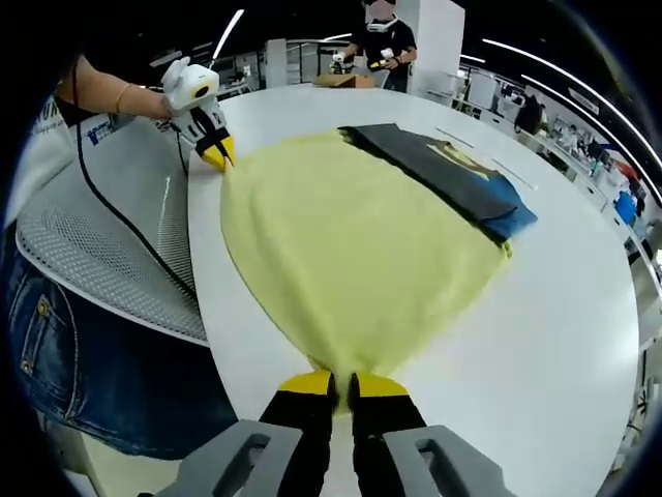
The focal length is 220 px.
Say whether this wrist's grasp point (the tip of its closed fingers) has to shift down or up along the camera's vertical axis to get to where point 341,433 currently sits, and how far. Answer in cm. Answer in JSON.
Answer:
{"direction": "down", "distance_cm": 3.5}

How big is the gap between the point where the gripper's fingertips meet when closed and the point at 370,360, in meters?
0.011

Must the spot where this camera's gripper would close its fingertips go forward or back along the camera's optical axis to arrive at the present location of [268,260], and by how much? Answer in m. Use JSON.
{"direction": "forward", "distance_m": 0.038}

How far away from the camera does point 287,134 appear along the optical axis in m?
0.358

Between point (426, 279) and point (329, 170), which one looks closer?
point (426, 279)

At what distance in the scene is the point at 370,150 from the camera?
0.954ft

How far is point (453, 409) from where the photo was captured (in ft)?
0.321

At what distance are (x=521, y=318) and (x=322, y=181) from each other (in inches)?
9.43

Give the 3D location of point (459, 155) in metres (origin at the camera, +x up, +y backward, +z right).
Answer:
(0.206, -0.323, 0.221)

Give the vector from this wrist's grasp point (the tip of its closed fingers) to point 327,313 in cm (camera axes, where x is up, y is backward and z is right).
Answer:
(2.6, -1.1, -1.9)

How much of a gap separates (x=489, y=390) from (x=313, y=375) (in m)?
0.113

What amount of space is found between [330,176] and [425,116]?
543mm

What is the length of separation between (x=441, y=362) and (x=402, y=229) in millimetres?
115

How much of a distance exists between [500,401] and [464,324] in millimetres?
63

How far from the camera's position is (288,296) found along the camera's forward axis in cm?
14.7

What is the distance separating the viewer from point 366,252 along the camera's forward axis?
0.556 ft

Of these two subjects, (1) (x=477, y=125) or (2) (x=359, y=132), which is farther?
(1) (x=477, y=125)

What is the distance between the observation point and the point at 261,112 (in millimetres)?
538

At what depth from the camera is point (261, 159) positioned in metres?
0.276

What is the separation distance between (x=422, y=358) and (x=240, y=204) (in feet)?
0.729

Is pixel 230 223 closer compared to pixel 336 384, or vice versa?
pixel 336 384

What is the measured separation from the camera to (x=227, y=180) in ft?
0.811

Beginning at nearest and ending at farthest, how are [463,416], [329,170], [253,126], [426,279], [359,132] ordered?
[463,416] < [426,279] < [329,170] < [359,132] < [253,126]

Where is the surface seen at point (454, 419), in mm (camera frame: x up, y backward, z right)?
(-91, -94, 68)

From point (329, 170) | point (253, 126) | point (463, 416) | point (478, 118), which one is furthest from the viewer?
point (478, 118)

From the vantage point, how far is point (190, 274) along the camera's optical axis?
168 mm

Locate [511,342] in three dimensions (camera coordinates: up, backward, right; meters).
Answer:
(-0.055, -0.118, 0.126)
